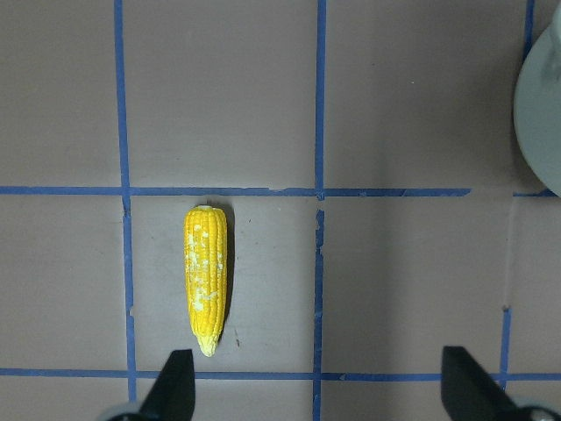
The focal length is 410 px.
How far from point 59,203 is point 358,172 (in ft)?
1.205

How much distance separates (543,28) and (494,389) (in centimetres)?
50.4

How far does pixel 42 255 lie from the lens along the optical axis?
1.655ft

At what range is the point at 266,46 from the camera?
0.474 m

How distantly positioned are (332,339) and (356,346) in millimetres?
31

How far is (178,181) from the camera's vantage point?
49.4 centimetres

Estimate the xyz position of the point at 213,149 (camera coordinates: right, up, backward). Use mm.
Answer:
(-85, 73, -489)

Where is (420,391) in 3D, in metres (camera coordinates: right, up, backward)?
(0.175, -0.234, -0.522)

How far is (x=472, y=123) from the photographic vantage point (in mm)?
482

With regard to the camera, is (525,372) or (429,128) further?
(525,372)

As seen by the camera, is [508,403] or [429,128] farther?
[429,128]

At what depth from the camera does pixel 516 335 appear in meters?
0.512

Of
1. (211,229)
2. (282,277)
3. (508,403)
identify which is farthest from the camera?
(282,277)

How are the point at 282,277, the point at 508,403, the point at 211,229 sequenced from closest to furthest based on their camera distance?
the point at 508,403 < the point at 211,229 < the point at 282,277

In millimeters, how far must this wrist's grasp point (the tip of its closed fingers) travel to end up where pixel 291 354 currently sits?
379

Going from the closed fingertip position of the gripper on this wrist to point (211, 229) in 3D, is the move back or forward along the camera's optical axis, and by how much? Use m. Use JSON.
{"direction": "forward", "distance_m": 0.304}

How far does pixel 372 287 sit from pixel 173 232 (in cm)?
25.7

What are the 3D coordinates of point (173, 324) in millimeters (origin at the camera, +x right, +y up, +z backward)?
(-140, -145, -516)

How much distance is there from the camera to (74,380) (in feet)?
1.716

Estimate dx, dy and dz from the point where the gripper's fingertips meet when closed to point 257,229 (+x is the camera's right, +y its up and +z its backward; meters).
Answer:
(-0.045, 0.034, -0.340)

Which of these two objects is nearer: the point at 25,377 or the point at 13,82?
the point at 13,82

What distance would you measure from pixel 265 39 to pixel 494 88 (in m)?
0.276

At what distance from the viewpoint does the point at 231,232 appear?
501mm

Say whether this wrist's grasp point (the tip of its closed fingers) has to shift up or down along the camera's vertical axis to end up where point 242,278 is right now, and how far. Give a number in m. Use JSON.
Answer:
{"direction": "down", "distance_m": 0.028}

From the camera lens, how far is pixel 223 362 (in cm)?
52.0

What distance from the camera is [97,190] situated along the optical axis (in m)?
0.495

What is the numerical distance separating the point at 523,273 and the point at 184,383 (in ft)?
1.630
